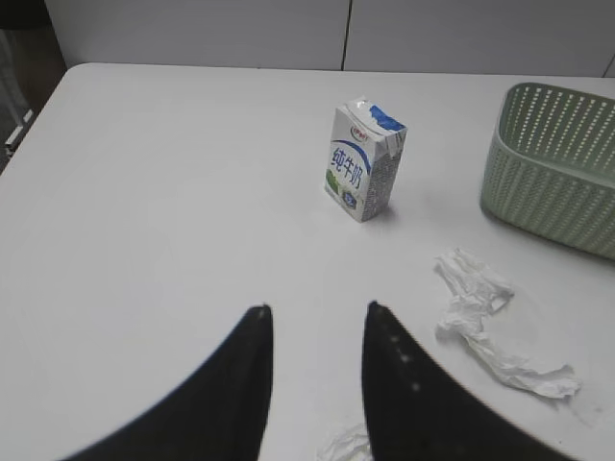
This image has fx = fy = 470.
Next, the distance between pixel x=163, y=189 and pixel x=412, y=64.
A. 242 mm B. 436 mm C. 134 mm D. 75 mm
B. 436 mm
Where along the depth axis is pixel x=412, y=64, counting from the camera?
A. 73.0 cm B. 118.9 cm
A. 73.0 cm
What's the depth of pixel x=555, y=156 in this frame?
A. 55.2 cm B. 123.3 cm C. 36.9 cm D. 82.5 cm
A. 55.2 cm
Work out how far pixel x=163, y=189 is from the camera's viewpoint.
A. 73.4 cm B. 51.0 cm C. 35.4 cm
B. 51.0 cm
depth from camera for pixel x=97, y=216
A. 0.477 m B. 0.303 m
A. 0.477 m
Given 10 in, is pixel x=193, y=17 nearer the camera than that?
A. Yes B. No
B. No
